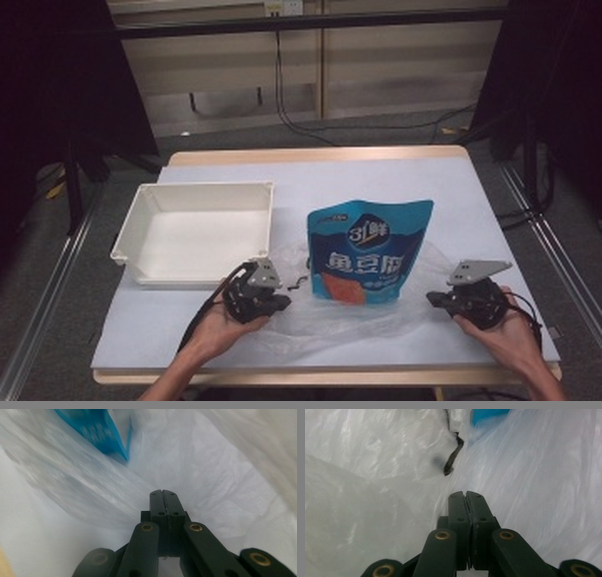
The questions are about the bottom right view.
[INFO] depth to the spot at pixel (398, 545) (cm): 12
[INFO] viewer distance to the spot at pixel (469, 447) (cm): 14
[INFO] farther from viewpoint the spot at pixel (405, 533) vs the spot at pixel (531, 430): spot at pixel (531, 430)
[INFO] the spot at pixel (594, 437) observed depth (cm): 16
